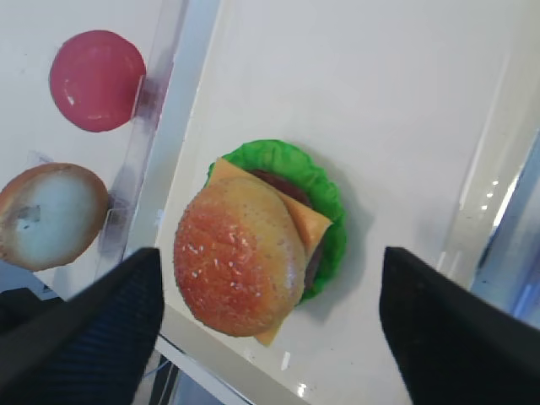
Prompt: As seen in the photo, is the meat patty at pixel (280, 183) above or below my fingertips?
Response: above

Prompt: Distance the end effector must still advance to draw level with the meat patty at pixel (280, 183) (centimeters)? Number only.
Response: 13.6

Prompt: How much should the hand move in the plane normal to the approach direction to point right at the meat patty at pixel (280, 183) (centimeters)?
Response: 0.6 right; 2.3 down

